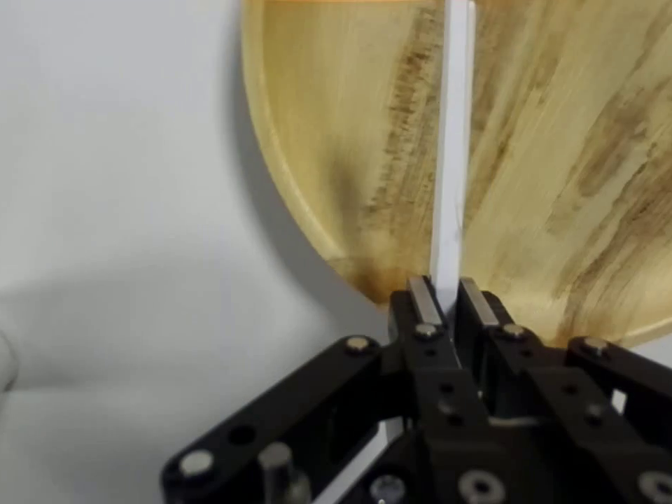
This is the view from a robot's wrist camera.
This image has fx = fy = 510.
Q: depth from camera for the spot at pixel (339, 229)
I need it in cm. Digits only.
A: 23.2
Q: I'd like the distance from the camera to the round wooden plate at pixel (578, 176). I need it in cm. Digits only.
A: 22.8
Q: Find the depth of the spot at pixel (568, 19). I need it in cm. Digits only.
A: 20.8
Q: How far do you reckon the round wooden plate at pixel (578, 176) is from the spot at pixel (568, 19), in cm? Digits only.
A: 6.6
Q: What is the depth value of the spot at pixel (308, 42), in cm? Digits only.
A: 21.8
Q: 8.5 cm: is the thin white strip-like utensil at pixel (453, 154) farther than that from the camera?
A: yes
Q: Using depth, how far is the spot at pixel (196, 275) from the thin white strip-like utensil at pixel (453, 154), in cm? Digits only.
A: 16.3
